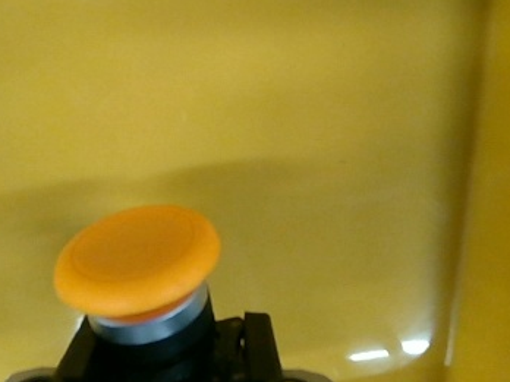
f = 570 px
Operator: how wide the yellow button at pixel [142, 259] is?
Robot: 4.0 centimetres
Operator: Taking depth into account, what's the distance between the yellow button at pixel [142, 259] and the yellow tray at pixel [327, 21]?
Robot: 8.6 centimetres
